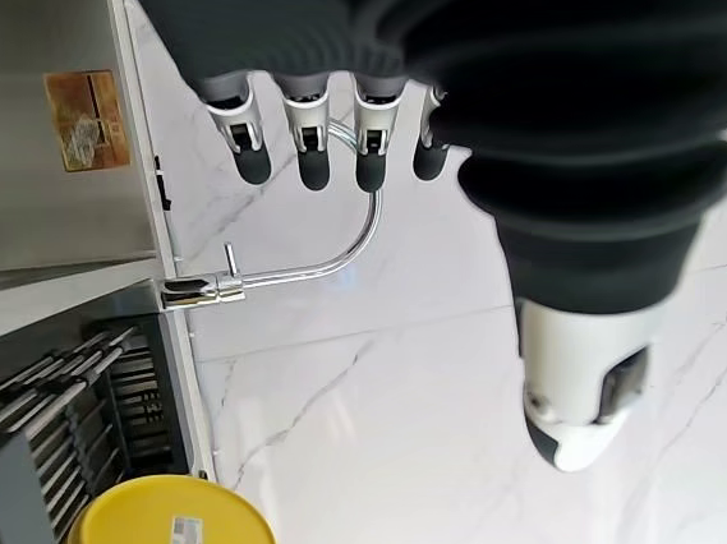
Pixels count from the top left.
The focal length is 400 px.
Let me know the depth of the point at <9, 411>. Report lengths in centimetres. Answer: 20.3 centimetres or so.
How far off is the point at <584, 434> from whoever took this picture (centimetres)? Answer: Maybe 7.9 centimetres.
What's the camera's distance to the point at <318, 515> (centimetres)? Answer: Close to 71.9 centimetres.
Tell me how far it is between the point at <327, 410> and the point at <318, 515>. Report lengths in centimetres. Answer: Straight line: 19.7 centimetres.
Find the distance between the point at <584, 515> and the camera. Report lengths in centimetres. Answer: About 82.1 centimetres.
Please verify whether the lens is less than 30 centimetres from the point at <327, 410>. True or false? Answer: false
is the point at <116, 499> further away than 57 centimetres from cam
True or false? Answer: false
